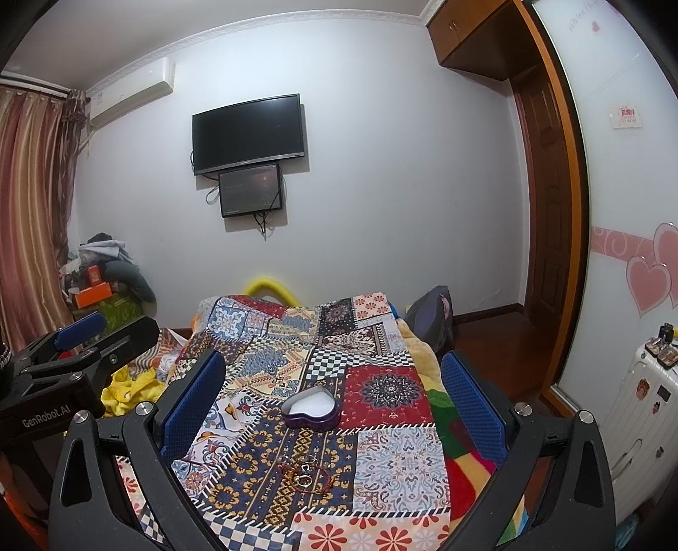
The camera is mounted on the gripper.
1. Depth to the spot at pixel (421, 313), please.
(1) 3.04 m
(2) 1.60 m
(3) 0.84 m
2
2. Now determine: the heart-shaped box at pixel (310, 407) or the spot at pixel (109, 261), which is farther from the camera?
(1) the spot at pixel (109, 261)
(2) the heart-shaped box at pixel (310, 407)
1
3. How far into the scene is the jewelry at pixel (305, 471), counting from the camera?
(1) 1.15 m
(2) 0.29 m
(3) 0.58 m
(4) 0.15 m
2
4. How far into the scene is the spot at pixel (413, 302), counting from the camera?
(1) 1.79 m
(2) 3.44 m
1
5. Which is more close to camera, the spot at pixel (373, 298) or the spot at pixel (522, 109)?
(1) the spot at pixel (522, 109)
(2) the spot at pixel (373, 298)
2
